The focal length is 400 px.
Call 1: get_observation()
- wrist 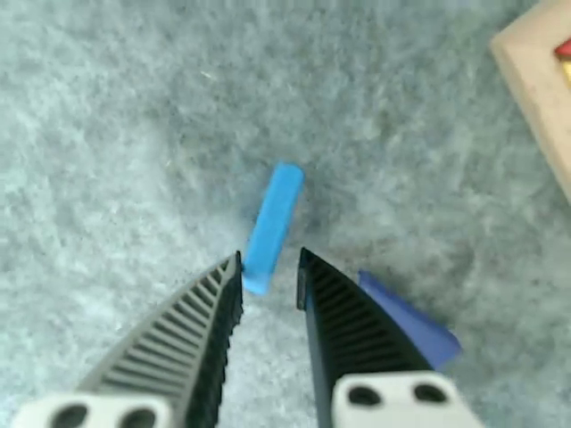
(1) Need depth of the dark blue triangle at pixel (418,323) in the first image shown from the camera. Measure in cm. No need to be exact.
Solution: 14
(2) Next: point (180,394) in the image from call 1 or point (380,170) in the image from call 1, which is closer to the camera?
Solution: point (180,394) in the image from call 1
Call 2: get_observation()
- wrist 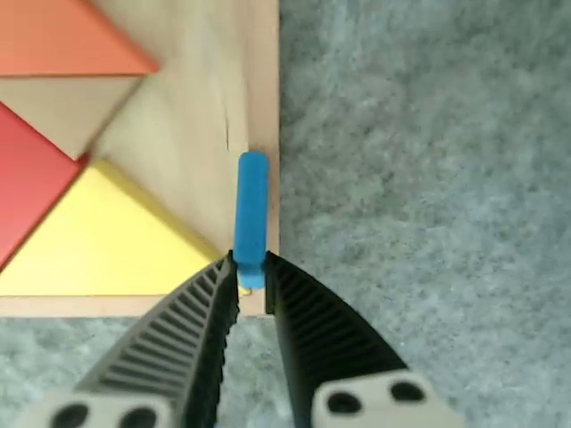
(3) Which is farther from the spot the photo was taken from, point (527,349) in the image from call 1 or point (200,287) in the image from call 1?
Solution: point (527,349) in the image from call 1
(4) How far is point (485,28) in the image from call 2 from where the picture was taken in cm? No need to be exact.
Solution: 12
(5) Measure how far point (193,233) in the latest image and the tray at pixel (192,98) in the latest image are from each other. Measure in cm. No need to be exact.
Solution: 5
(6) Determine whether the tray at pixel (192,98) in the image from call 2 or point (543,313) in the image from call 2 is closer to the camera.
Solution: tray at pixel (192,98) in the image from call 2
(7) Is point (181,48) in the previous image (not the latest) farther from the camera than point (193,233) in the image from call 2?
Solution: no
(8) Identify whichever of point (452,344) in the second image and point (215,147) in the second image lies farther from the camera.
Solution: point (452,344) in the second image
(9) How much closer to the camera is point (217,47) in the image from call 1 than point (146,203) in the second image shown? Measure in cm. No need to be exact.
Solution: 3
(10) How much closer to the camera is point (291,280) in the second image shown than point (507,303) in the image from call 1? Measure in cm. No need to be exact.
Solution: 4
